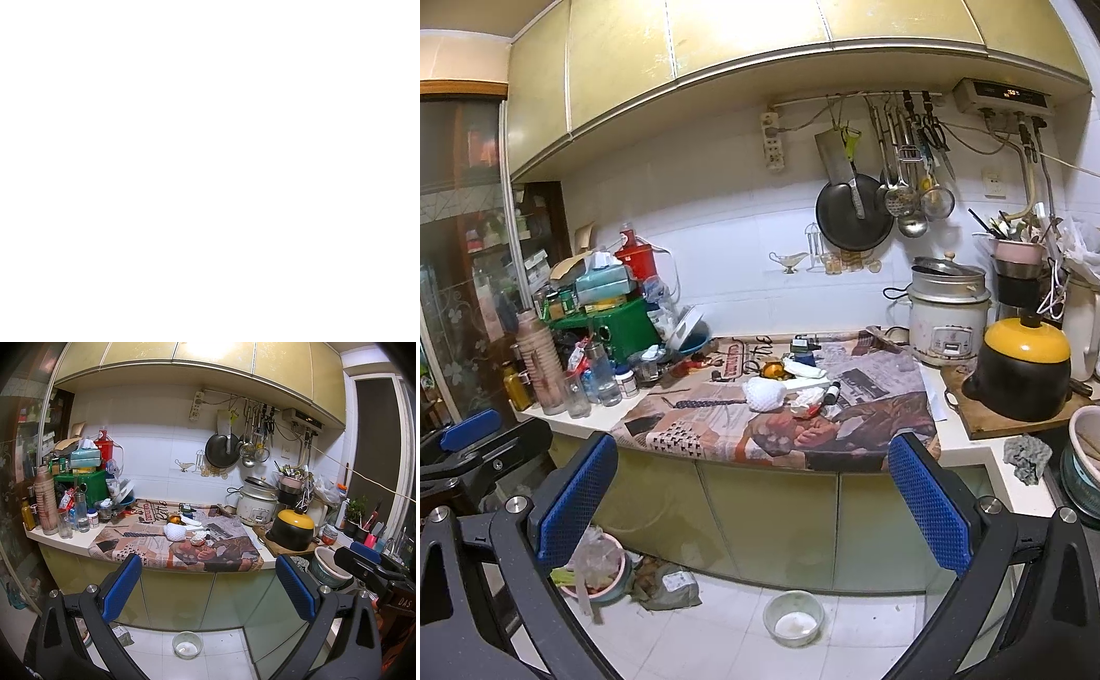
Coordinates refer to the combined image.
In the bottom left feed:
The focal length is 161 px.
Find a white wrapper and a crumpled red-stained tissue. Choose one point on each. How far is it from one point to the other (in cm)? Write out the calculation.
White wrapper: pixel (191, 521), depth ≈ 84.7 cm
Crumpled red-stained tissue: pixel (199, 537), depth ≈ 68.0 cm
Gap in the image plane ≈ 7.8 cm
Depth gap = 84.7 - 68.0 = 16.7 cm
Straight-line distance = sqrt(gap in the image plane^2 + depth gap^2) = sqrt(7.8^2 + 16.7^2) = 18.4 cm
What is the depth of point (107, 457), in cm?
82.2
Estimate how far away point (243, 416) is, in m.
0.88
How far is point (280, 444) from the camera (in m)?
1.02
